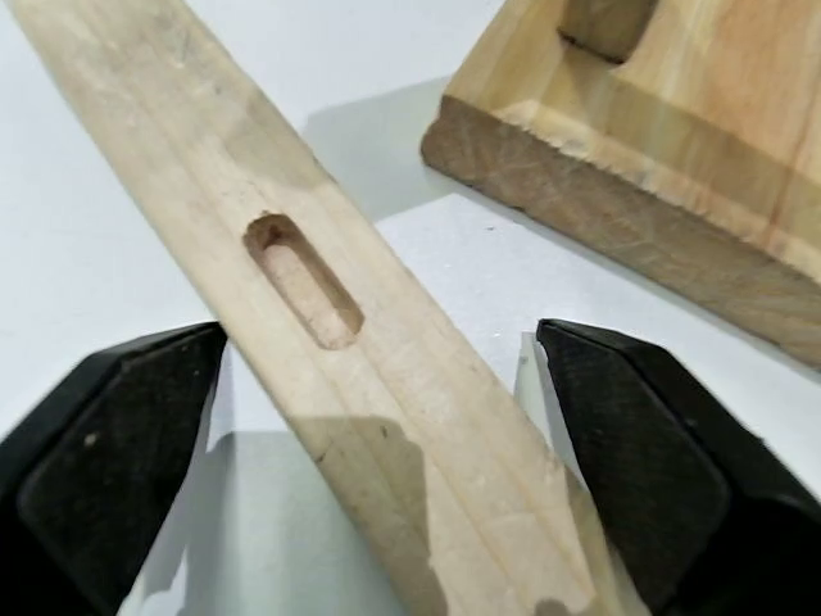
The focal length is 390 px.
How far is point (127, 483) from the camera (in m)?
0.07
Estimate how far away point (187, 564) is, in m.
0.09
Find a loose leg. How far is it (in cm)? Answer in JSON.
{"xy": [386, 411], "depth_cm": 8.0}
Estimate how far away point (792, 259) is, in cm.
8.6
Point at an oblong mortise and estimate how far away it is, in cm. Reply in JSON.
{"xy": [302, 281], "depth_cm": 9.2}
